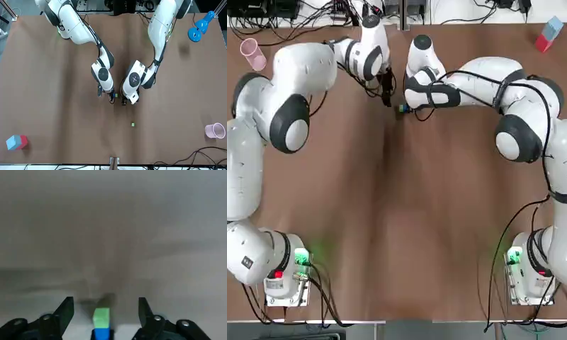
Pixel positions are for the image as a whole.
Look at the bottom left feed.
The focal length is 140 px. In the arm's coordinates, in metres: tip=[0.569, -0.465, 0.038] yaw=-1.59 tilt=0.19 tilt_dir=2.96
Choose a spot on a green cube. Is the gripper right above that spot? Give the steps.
Green cube: at (101, 317)
Going straight down, the gripper lands at: (109, 284)
Error right in the image ≈ -0.008 m
Error up in the image ≈ -0.033 m
Image right, in the arm's axes = (cos(yaw), sin(yaw)) = (cos(-1.59), sin(-1.59)) = (-0.019, -1.000)
Image up, in the arm's axes = (-sin(yaw), cos(yaw)) = (1.000, -0.019)
Move = error right · image right + error up · image up = -0.008 · (-0.019, -1.000) + (-0.033) · (1.000, -0.019) = (-0.033, 0.009) m
Target = tip + move = (0.569, -0.465) + (-0.033, 0.009) = (0.536, -0.456) m
Distance to move = √((-0.033)² + 0.009²) = 0.034 m
Lined up (within 0.02 m)? 0.034 ≥ 0.02, so no
